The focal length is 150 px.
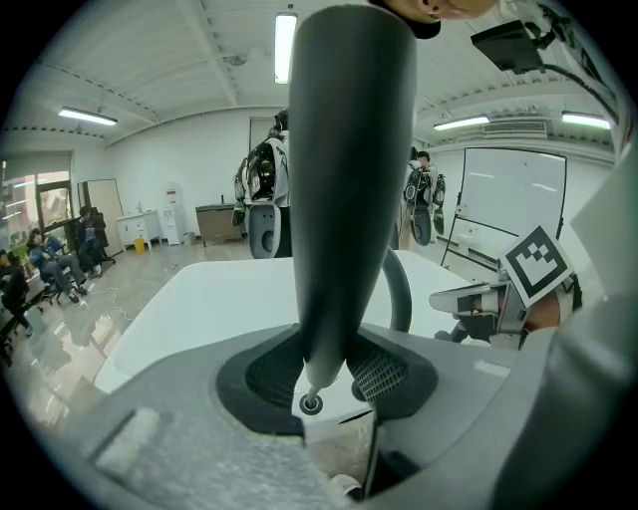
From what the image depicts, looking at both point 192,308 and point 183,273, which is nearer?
point 192,308

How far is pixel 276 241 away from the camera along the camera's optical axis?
0.965 meters

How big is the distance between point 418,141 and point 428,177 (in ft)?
10.175

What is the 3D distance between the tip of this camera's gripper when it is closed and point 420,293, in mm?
672

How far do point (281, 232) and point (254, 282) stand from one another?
41.7cm

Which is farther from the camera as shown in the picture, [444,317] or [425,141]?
[425,141]

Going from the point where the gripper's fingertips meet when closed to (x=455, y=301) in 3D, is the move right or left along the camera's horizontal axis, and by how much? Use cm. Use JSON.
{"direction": "right", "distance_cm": 17.1}

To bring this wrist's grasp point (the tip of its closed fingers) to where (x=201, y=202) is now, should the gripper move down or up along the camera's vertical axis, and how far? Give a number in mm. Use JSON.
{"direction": "up", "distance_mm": 1026}

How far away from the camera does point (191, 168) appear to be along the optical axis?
2153mm

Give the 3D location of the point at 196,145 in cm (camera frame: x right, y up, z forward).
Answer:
(-240.1, 203.4, 203.0)

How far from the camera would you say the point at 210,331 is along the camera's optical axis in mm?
397

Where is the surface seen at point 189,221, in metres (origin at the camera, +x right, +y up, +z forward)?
(-2.703, 0.616, 2.476)

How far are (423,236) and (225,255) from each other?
270.1 cm

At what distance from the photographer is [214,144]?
7.106ft

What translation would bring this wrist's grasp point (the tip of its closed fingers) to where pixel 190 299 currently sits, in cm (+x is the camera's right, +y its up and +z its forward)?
(-52.7, -13.6, 36.2)

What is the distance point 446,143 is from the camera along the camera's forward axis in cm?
293.9

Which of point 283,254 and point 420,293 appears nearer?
point 420,293

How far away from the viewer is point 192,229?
2548 mm

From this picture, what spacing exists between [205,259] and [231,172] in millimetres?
1739

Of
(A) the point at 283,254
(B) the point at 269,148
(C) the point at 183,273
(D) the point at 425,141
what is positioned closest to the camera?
(C) the point at 183,273

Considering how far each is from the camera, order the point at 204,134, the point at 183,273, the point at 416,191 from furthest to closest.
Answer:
the point at 204,134 > the point at 416,191 > the point at 183,273

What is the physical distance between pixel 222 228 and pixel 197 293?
2.292 metres

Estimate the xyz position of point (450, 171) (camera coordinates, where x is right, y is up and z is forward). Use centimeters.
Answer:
(328.2, 205.7, 291.0)

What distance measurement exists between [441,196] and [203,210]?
3698mm

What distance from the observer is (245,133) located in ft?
7.547

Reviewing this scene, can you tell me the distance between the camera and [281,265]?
0.780m

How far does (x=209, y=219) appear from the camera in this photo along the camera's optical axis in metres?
2.224
